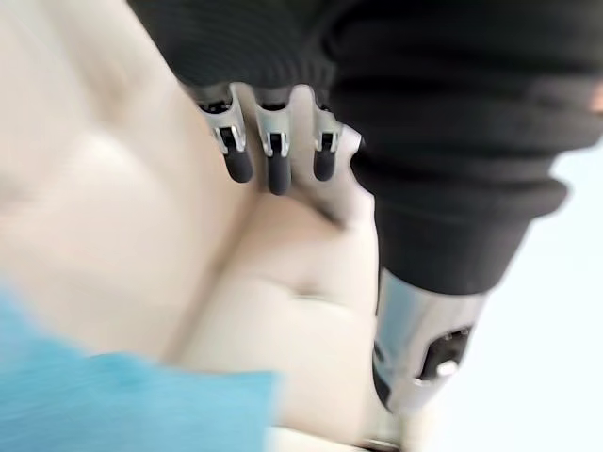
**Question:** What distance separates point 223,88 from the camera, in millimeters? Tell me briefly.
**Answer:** Maybe 105 mm.

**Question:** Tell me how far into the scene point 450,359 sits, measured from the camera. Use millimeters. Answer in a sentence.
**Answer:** The depth is 76 mm.

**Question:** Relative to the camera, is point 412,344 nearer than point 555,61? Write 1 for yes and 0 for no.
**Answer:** 0

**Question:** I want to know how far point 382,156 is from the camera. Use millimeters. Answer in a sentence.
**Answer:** I'd say 61 mm.

